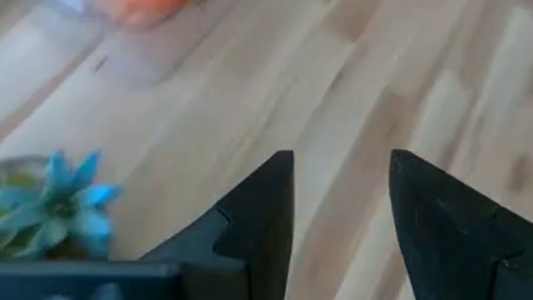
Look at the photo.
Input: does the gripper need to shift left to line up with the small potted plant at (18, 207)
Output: yes
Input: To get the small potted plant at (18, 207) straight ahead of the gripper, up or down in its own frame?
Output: down
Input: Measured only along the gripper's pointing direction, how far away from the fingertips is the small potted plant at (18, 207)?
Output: about 0.090 meters
